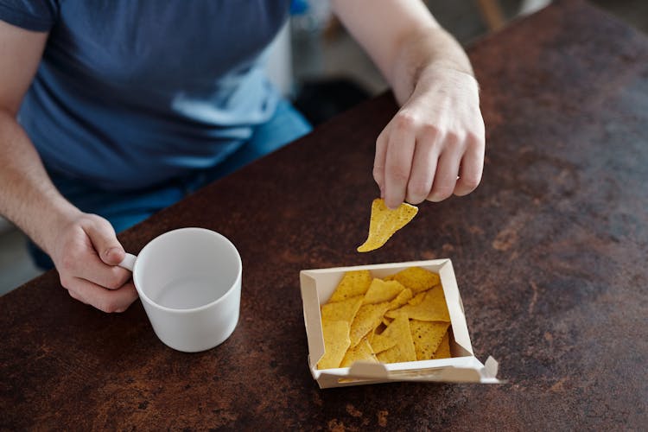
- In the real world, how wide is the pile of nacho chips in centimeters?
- ~11.4 centimetres
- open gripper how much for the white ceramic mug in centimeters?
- ~9.6 centimetres
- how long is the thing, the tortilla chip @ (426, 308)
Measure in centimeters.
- ~5.6 centimetres
